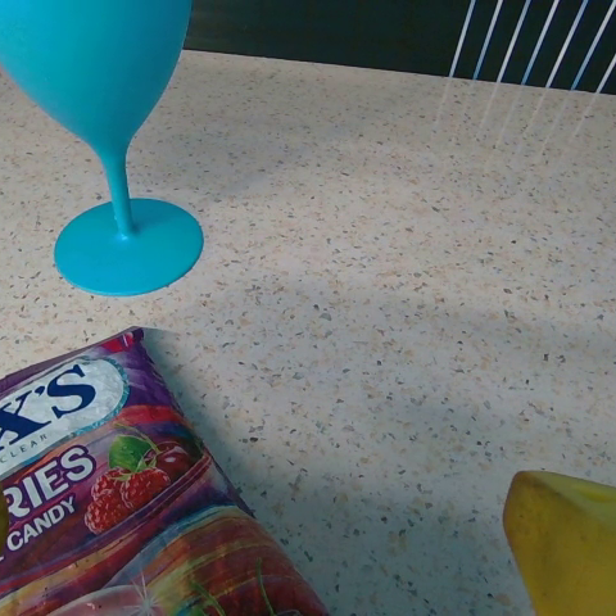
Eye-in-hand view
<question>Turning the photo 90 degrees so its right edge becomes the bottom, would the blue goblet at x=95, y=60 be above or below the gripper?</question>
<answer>Above.</answer>
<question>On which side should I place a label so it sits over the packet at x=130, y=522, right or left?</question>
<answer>Left.</answer>
